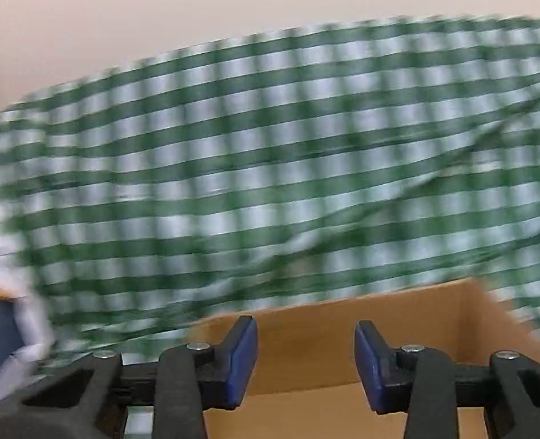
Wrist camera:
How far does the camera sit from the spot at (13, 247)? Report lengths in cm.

roughly 59.0cm

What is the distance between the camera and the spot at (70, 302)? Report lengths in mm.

roughly 650mm

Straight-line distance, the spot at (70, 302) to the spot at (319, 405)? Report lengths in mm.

roughly 460mm

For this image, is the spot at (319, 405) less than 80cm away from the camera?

yes

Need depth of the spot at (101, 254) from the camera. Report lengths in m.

roughly 0.631m

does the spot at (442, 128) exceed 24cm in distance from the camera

yes

